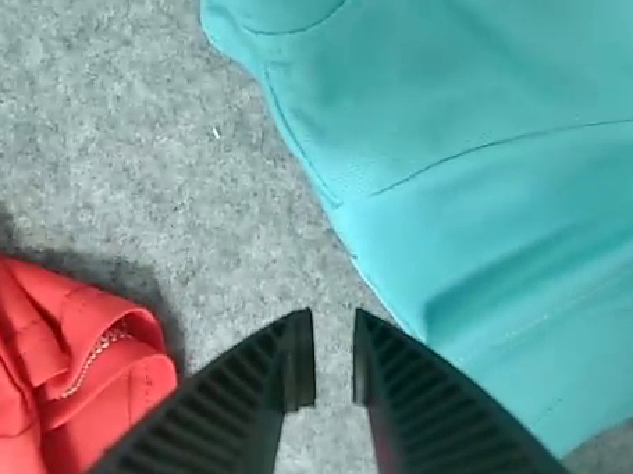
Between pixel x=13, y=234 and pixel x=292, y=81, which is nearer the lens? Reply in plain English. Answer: Pixel x=292, y=81 is the nearer one.
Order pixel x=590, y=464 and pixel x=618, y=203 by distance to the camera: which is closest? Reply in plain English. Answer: Pixel x=618, y=203 is in front.
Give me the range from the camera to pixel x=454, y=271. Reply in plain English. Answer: Maybe 0.192 metres.
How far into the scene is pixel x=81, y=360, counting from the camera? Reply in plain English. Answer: Estimated at 0.200 metres.
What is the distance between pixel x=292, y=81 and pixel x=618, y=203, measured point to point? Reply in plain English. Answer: Estimated: 0.106 metres.
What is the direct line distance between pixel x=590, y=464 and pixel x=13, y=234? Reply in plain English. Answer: Best guess: 0.211 metres.
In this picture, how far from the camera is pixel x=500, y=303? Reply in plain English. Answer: Roughly 0.196 metres.
